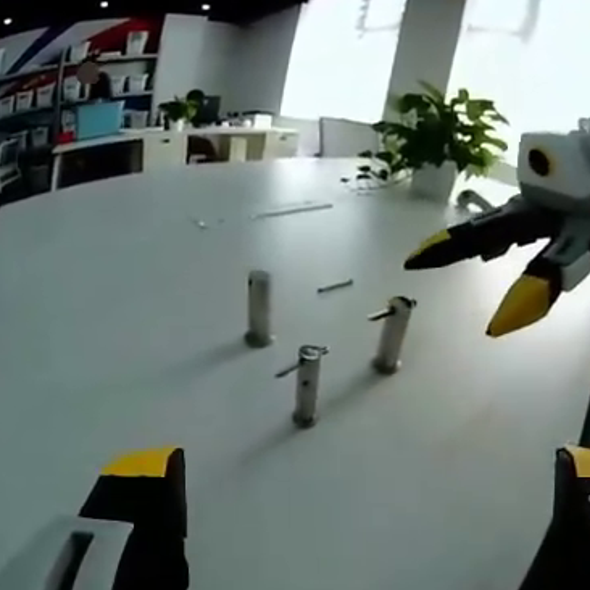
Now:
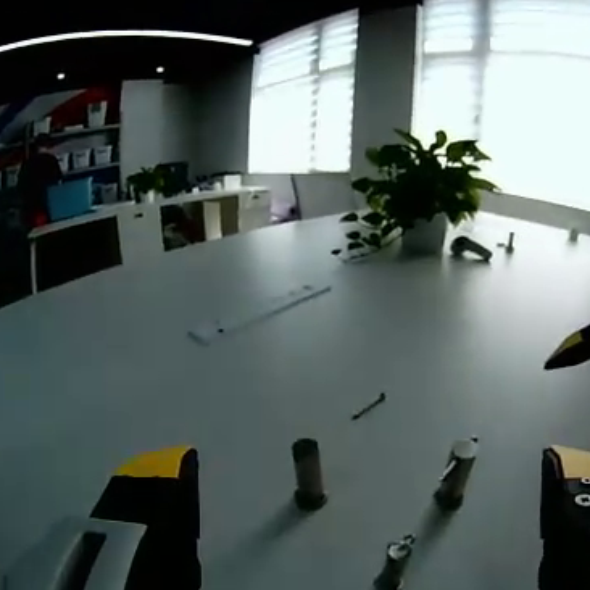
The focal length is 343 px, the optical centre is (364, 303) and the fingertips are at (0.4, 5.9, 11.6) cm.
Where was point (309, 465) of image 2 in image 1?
[256, 289]
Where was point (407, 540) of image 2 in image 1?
[320, 346]
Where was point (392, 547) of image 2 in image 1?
[305, 348]
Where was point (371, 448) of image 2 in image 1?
[327, 315]
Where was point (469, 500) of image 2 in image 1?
[404, 370]
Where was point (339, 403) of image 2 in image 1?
[309, 281]
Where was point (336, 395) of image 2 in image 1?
[308, 275]
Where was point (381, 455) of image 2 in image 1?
[333, 321]
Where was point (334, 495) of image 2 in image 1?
[279, 340]
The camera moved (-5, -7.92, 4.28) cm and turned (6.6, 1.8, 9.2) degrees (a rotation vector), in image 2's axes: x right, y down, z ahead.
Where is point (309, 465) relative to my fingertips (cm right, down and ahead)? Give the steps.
Match in image 1: (256, 289)
Lens distortion: too large to triangulate
Depth ≈ 21.7 cm
Right of the camera ≈ -3.8 cm
Down from the camera ≈ 11.2 cm
From the fingertips = (right, down, depth) - fingertips = (-3.8, 11.2, 21.7) - (0.4, 5.9, 11.6) = (-4.2, 5.3, 10.1) cm
Is that point where the fingertips would close? no
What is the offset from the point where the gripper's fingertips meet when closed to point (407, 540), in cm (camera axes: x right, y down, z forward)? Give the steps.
Match in image 1: (320, 346)
Lens distortion: too large to triangulate
Depth ≈ 16.0 cm
Right of the camera ≈ 2.4 cm
Down from the camera ≈ 13.5 cm
From the fingertips = (right, down, depth) - fingertips = (2.4, 13.5, 16.0) - (0.4, 5.9, 11.6) = (2.0, 7.6, 4.4) cm
Is that point where the fingertips would close? no
